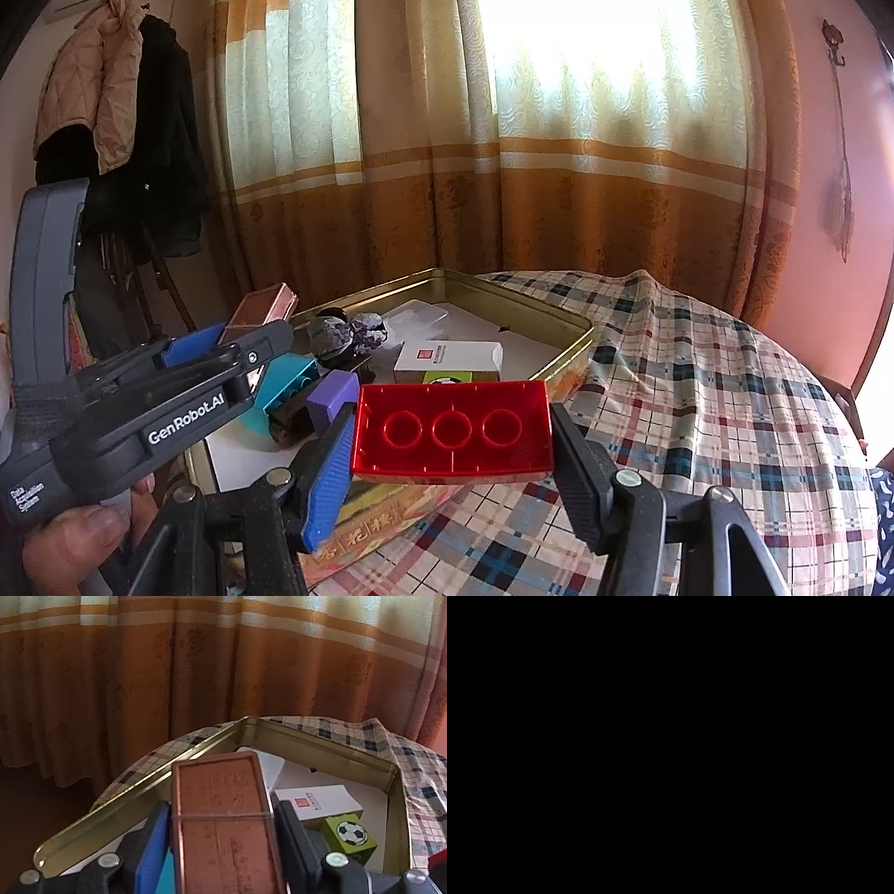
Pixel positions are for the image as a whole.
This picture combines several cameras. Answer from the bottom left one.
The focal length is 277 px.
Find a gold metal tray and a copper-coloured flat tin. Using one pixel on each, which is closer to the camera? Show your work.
Gold metal tray: at (140, 795), depth ≈ 19.9 cm
Copper-coloured flat tin: at (226, 836), depth ≈ 10.3 cm
Compare the depths: 10.3 < 19.9
Closer to the camera: copper-coloured flat tin
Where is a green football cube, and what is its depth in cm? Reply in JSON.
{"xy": [350, 833], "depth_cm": 18.3}
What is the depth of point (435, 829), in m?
0.236
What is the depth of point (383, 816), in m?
0.241
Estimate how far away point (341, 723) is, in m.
0.461
